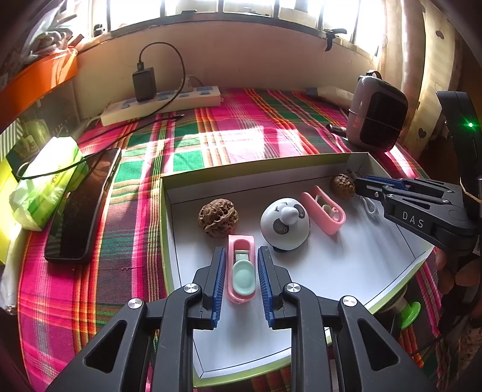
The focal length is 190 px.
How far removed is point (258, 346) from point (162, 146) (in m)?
0.247

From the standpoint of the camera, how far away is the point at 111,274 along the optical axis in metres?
0.119

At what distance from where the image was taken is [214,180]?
0.159m

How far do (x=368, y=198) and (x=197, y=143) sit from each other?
0.225 m

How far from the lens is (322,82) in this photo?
43.5cm

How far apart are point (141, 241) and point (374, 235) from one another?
0.740 feet

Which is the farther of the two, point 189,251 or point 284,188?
point 284,188

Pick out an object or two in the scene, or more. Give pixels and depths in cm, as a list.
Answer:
- white tray [392, 265]: 13.5 cm
- pink clip [241, 272]: 10.9 cm

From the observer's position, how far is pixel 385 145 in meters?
0.252

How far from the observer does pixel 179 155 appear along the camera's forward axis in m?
0.214

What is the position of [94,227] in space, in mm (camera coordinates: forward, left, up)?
(137, 140, -21)

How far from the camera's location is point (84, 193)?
15.8 centimetres

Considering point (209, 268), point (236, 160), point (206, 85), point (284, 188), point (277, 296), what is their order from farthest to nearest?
point (206, 85), point (236, 160), point (284, 188), point (209, 268), point (277, 296)

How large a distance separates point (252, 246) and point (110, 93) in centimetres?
50.0

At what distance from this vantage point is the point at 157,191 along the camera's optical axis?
17.5 cm

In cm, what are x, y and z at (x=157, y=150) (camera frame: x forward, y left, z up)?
(22.4, 11.2, 7.4)

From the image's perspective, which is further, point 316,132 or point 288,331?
point 316,132

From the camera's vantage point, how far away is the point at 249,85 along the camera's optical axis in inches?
16.76
